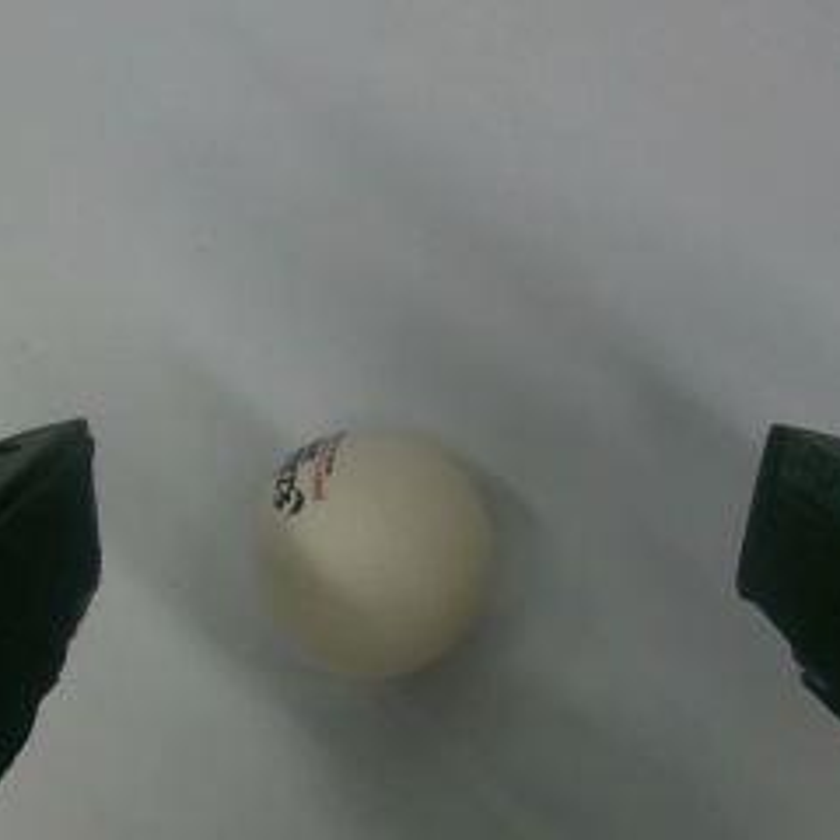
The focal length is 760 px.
(1) Width across the white ping-pong ball, please. In meters, please.
Solution: 0.035 m.
(2) How far is the white ping-pong ball from me, looking through this camera (meters)?
Solution: 0.109 m.
